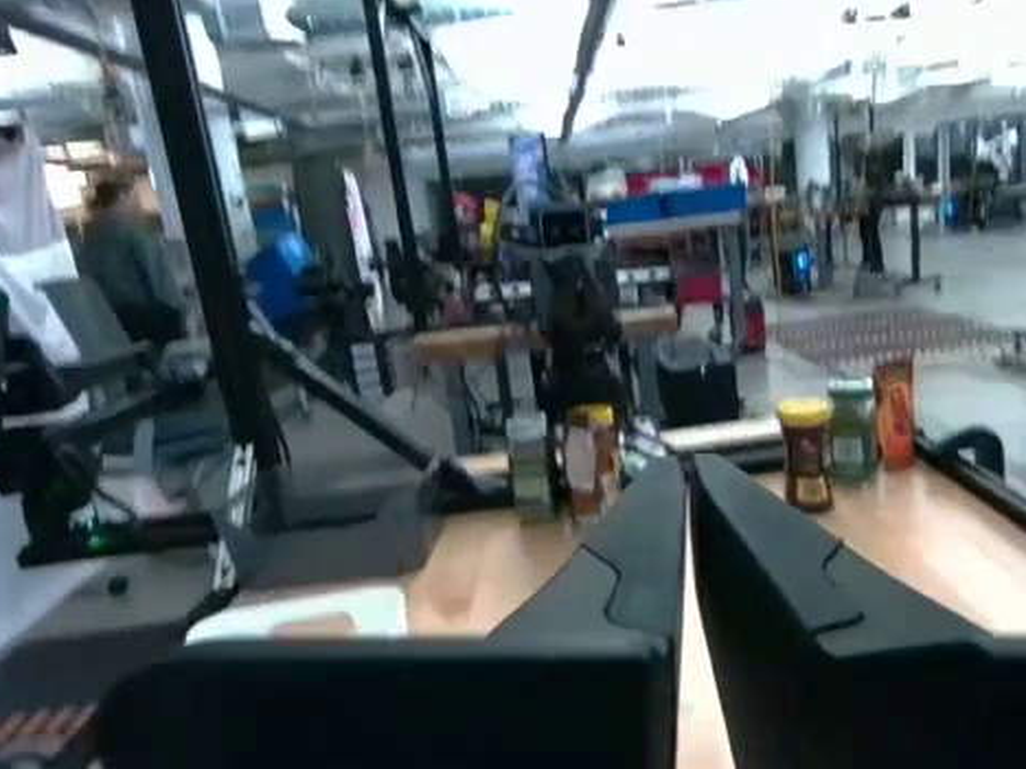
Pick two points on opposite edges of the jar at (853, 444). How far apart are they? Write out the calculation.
True span ≈ 11.0 cm
Edge pixels: (853, 377), (853, 485)
Span in the image = 485 - 377 = 108 px
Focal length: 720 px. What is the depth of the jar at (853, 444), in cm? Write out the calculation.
Depth = focal length · true span / span in the image = 720 · 11.0 / 108 = 73.3 cm
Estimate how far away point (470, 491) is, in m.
0.801
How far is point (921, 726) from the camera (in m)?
0.043
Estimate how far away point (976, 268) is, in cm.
476.1
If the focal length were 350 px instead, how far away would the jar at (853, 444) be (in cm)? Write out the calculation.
Depth = focal length · true span / span in the image = 350 · 11.0 / 108 = 35.6 cm
